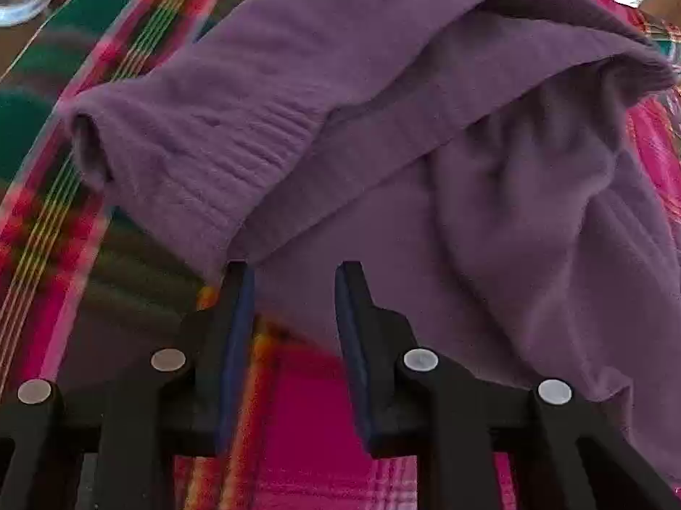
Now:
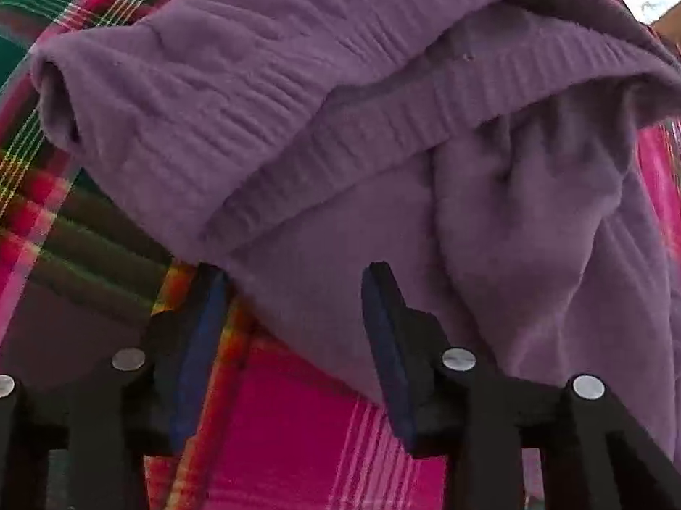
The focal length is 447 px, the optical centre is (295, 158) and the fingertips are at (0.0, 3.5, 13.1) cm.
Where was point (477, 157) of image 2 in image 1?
[470, 157]
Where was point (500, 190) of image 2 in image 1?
[494, 184]
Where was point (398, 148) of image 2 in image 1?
[396, 158]
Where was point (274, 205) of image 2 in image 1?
[290, 220]
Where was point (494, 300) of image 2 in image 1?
[498, 287]
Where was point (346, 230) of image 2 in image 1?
[356, 236]
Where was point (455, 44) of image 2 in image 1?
[437, 56]
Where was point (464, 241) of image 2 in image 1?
[465, 235]
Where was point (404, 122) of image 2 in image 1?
[399, 134]
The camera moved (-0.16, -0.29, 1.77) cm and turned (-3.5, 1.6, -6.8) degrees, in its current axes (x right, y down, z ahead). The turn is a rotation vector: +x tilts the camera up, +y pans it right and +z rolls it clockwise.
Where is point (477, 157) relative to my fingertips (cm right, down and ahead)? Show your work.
Match in image 1: (470, 157)
Lens distortion: small
Without the rotation = (470, 157) rotated by (3.5, -1.6, 6.8) degrees = (456, 150)
Disparity in x = 456 − 477 = -21 px
Pixels from centre = 456 − 295 = 161 px
Depth = (focal length × move right − pixels from centre × move ahead) / disparity = (447 × (-0.16) − 161 × 1.77) / (-21) = (-71.52 − 284.97) / (-21) = -356.49 / (-21) = 17.0 cm
Right of the camera ≈ 7.3 cm
Down from the camera ≈ 0.0 cm
Offset = (right, down, depth) − fingertips = (7.3, 0.0, 17.0) − (0.0, 3.5, 13.1) = (7.3, -3.5, 3.9) cm
Between the fingers? no
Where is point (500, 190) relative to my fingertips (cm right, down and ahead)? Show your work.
Match in image 1: (494, 184)
Lens distortion: large, but it mostly cancels out here
Without the rotation = (494, 184) rotated by (3.5, -1.6, 6.8) degrees = (476, 179)
Disparity in x = 476 − 500 = -24 px
Pixels from centre = 476 − 295 = 181 px
Depth = (focal length × move right − pixels from centre × move ahead) / disparity = (447 × (-0.16) − 181 × 1.77) / (-24) = (-71.52 − 320.37) / (-24) = -391.89 / (-24) = 16.3 cm
Right of the camera ≈ 8.1 cm
Down from the camera ≈ 1.3 cm
Offset = (right, down, depth) − fingertips = (8.1, 1.3, 16.3) − (0.0, 3.5, 13.1) = (8.1, -2.2, 3.2) cm
Between the fingers? no
